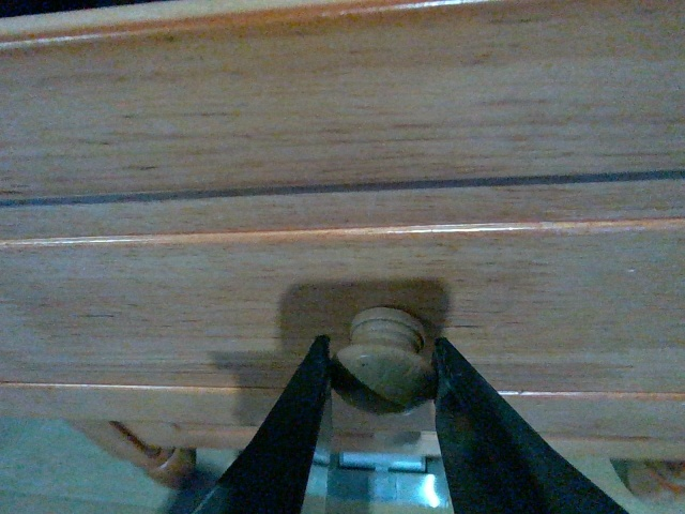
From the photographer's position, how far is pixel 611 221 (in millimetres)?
78

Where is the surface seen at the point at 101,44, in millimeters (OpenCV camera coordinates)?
(-35, -31, 61)

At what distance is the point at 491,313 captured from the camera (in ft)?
0.322

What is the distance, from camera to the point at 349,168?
0.238ft

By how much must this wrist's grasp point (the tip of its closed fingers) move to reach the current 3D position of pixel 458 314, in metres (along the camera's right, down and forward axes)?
(0.018, -0.009, -0.002)

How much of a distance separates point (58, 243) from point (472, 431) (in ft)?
0.304

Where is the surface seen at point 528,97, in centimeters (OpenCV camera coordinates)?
(2.7, -2.4, 6.2)

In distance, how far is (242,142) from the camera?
0.070 metres

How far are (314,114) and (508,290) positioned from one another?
0.056 m

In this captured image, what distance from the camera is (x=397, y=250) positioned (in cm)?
8.6

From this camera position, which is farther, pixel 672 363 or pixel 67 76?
pixel 672 363

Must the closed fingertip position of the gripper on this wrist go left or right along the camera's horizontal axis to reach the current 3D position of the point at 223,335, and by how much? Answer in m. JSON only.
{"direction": "left", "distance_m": 0.040}

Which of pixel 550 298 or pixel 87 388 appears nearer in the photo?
pixel 550 298

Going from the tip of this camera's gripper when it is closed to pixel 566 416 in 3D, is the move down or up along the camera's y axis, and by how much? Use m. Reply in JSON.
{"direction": "down", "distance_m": 0.028}

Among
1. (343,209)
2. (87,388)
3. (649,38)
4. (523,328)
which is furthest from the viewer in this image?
(87,388)

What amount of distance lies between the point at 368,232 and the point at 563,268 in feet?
0.133

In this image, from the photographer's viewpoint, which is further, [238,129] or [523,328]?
[523,328]

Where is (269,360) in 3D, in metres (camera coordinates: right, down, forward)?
(-0.021, 0.028, 0.122)

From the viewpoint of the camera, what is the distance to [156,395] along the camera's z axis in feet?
0.481

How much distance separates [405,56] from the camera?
59 mm

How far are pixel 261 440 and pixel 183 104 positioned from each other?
5.4cm

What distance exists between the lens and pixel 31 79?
0.214 ft

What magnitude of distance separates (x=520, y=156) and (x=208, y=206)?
0.184 feet

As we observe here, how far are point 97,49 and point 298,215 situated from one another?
0.132 feet

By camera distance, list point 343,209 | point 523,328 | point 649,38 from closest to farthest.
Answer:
point 649,38 < point 343,209 < point 523,328

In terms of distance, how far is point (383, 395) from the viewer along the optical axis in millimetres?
92

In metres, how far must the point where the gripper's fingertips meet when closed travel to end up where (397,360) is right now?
0.011
